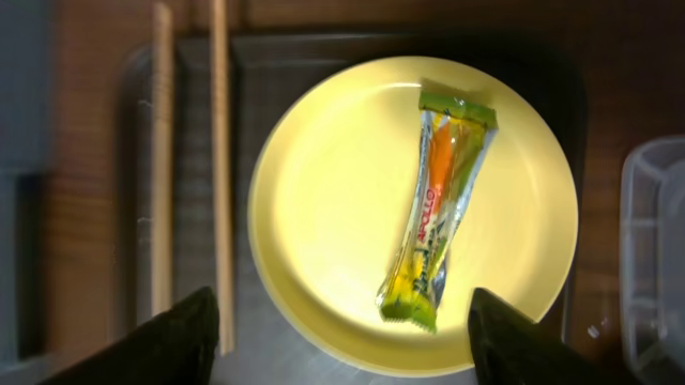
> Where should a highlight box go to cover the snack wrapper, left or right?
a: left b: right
b
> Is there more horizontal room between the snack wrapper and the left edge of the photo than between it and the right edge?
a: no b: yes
b
